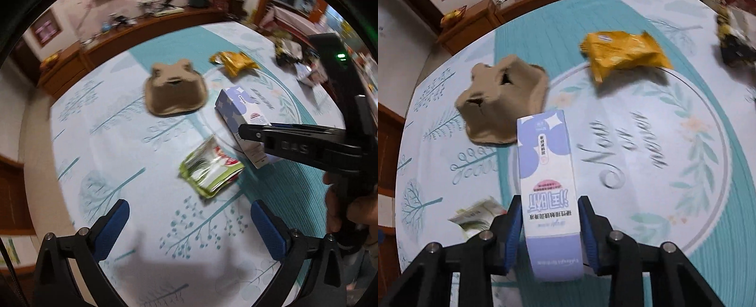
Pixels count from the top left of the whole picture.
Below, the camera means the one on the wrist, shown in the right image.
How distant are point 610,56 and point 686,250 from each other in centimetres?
16.7

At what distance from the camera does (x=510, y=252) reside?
74 mm

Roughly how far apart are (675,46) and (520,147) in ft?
0.672

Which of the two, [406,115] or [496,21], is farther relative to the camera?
[406,115]

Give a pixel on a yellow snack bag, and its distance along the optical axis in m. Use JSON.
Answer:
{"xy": [624, 52], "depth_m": 0.138}

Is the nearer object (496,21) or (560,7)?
(560,7)

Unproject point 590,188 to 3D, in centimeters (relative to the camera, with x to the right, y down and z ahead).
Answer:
(1.8, 2.6, 13.5)

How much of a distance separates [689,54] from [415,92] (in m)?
0.511

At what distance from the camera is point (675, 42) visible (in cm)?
16.0

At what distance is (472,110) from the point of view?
154mm

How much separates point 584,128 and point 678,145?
81mm

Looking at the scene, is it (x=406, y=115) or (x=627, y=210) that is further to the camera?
(x=406, y=115)

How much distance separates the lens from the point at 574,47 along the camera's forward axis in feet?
0.629

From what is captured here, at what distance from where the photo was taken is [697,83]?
0.138m

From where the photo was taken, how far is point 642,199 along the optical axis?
0.402 ft

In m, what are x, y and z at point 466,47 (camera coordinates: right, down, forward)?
(-0.196, -0.213, 0.278)

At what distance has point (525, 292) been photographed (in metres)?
0.117

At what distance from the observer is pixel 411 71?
5.155 ft

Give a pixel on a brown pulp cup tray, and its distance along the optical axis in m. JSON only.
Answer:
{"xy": [502, 100], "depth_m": 0.140}
